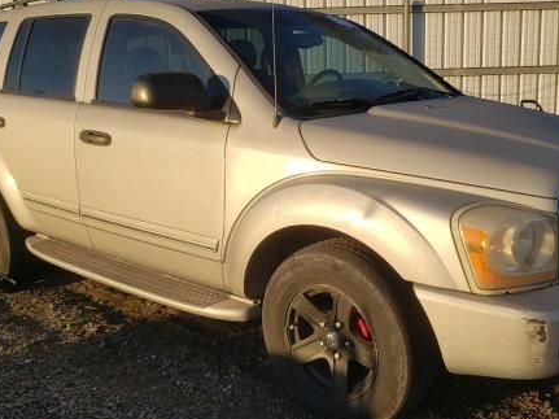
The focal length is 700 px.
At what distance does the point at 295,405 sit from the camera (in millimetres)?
3272

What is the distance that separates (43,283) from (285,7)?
2764 mm

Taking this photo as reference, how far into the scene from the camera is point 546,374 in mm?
2603

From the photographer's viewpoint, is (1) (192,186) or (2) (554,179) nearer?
(2) (554,179)

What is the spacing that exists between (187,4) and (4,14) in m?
1.98

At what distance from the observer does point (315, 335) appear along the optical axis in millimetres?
3093

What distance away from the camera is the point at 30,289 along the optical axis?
517 centimetres

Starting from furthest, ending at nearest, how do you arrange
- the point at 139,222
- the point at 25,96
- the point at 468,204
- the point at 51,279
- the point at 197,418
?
the point at 51,279 → the point at 25,96 → the point at 139,222 → the point at 197,418 → the point at 468,204

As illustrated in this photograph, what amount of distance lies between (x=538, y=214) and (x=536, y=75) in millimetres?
9257

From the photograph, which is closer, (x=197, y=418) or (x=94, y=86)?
(x=197, y=418)

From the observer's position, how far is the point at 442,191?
272cm

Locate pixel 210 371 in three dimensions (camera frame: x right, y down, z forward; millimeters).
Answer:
(-361, 852, 3666)

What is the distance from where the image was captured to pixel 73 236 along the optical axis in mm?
4377

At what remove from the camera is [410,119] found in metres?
3.21

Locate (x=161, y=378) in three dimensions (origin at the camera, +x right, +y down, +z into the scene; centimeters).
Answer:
(-61, 87, 361)

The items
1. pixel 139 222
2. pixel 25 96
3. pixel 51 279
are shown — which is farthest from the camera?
pixel 51 279

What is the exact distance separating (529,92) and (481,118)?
8456 millimetres

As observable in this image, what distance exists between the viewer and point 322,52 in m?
3.95

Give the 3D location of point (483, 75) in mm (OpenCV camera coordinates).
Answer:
(3227, -2117, 10977)

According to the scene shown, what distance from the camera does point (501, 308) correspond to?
252cm

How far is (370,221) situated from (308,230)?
1.54ft

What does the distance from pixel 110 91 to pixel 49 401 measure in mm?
1726
